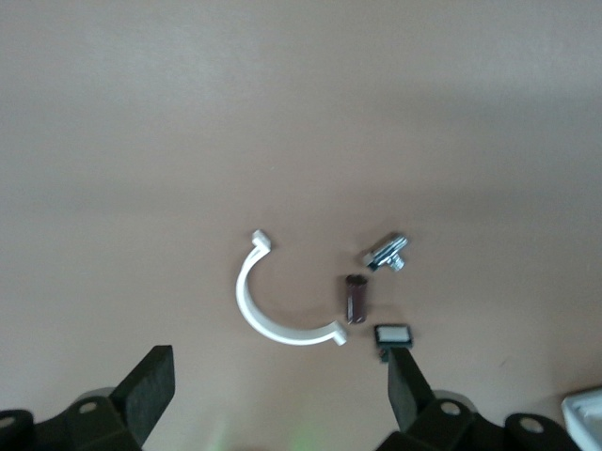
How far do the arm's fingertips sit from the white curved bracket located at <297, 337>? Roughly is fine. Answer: 0.36 metres
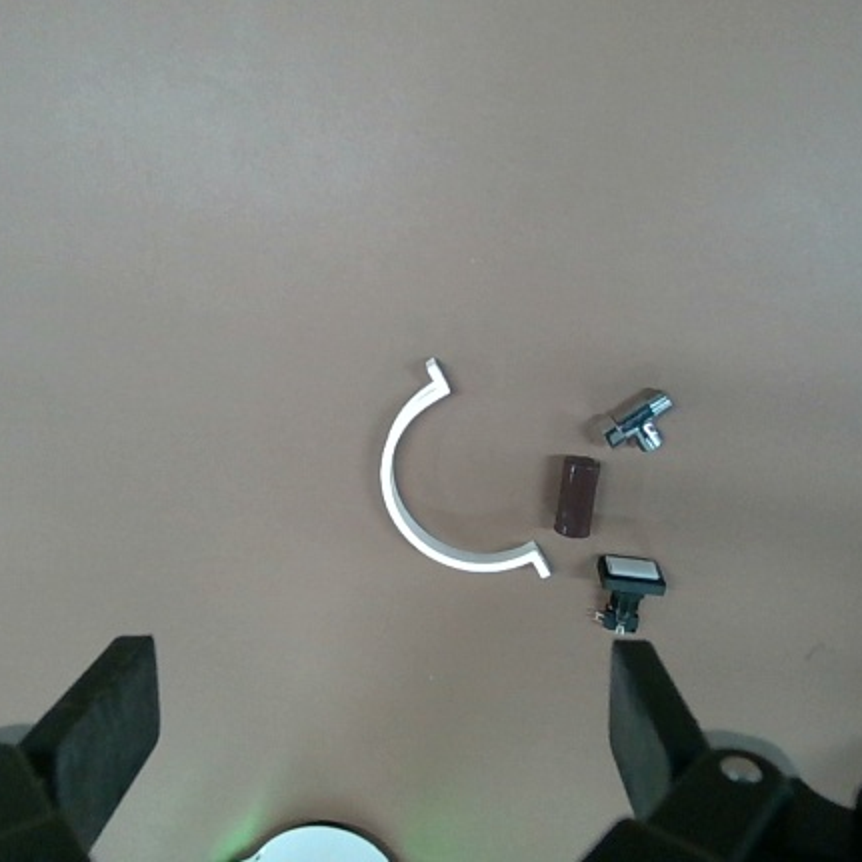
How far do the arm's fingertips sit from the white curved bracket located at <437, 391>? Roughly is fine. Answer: 0.45 metres
